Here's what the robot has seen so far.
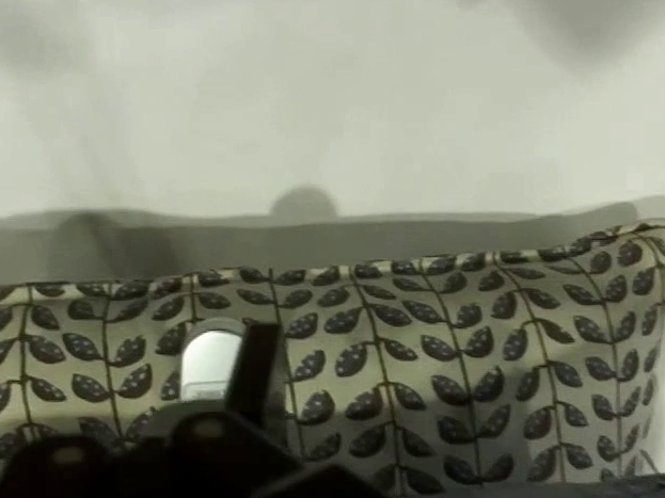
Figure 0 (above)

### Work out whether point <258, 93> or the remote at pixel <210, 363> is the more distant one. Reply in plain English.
In terms of distance to the camera, between point <258, 93> and the remote at pixel <210, 363> the larger belongs to point <258, 93>.

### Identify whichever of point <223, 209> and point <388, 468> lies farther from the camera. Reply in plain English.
Comparing point <223, 209> with point <388, 468>, the object at greater depth is point <223, 209>.

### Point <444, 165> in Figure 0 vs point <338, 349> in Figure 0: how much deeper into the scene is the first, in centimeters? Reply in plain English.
The distance from the camera to point <444, 165> in Figure 0 minus the distance to point <338, 349> in Figure 0 comes out to 8.6 cm.

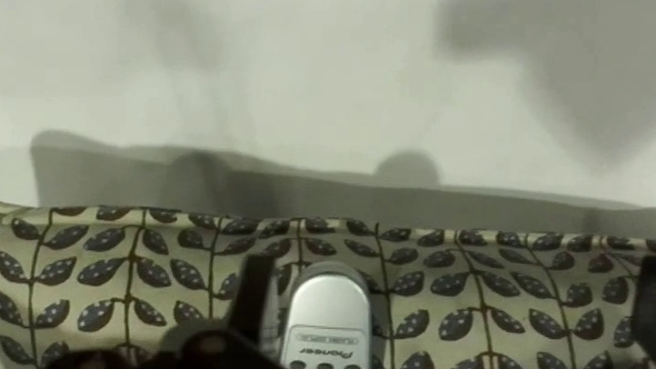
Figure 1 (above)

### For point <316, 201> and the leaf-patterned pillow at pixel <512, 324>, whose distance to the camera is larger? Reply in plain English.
Out of point <316, 201> and the leaf-patterned pillow at pixel <512, 324>, the one further from the camera is point <316, 201>.

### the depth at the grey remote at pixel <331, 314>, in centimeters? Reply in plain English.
The estimated depth of the grey remote at pixel <331, 314> from the camera is 28.4 cm.

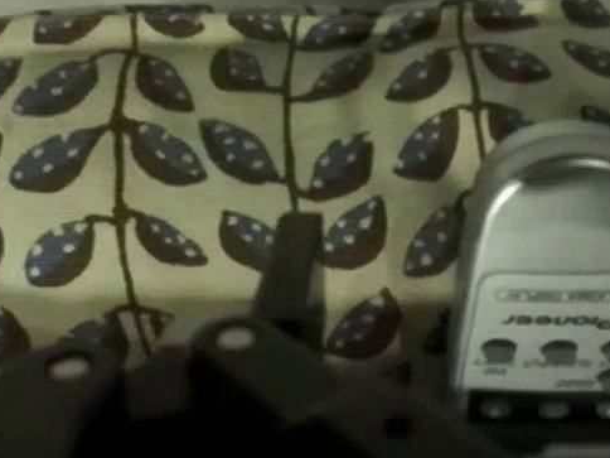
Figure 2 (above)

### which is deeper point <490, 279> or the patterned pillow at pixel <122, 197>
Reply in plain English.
Comparing the patterned pillow at pixel <122, 197> and point <490, 279>, the more distant object is the patterned pillow at pixel <122, 197>.

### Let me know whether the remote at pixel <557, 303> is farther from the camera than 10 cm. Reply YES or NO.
YES

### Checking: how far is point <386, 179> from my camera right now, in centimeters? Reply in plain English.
Point <386, 179> appears at a camera distance of 20.8 cm.

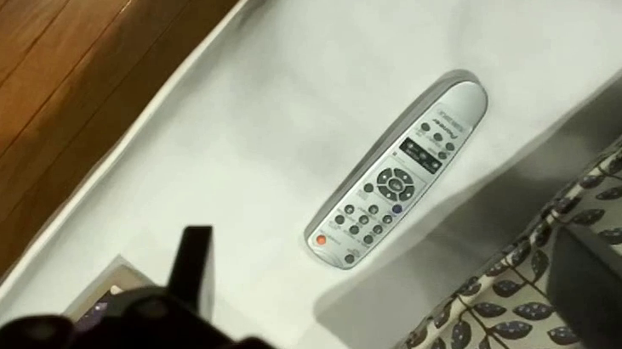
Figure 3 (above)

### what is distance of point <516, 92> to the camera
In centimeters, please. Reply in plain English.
The estimated depth of point <516, 92> from the camera is 46.0 cm.

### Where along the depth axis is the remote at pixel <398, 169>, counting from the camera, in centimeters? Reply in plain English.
The remote at pixel <398, 169> appears at a camera distance of 44.6 cm.

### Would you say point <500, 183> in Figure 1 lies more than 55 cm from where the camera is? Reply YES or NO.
NO

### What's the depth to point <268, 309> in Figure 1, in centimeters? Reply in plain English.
Measured from the camera, point <268, 309> in Figure 1 is 13.7 cm away.

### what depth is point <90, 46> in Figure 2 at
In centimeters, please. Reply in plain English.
Point <90, 46> in Figure 2 appears at a camera distance of 22.5 cm.

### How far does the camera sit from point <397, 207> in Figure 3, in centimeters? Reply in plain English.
The scene depth at point <397, 207> in Figure 3 is 45.7 cm.

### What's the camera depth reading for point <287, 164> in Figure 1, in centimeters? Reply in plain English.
Measured from the camera, point <287, 164> in Figure 1 is 42.3 cm away.

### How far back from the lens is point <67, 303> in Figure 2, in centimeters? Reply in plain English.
The scene depth at point <67, 303> in Figure 2 is 21.9 cm.

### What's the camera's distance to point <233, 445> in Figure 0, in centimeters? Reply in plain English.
Seen from the camera, point <233, 445> in Figure 0 lies at a depth of 11.0 cm.

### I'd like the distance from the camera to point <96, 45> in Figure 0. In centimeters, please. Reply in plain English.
Point <96, 45> in Figure 0 lies at roughly 44.1 cm from the camera.

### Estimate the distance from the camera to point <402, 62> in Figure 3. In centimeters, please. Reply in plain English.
From the lens, point <402, 62> in Figure 3 is about 44.1 cm away.

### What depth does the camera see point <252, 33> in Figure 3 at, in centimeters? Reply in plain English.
Relative to the camera, point <252, 33> in Figure 3 sits at a depth of 42.9 cm.

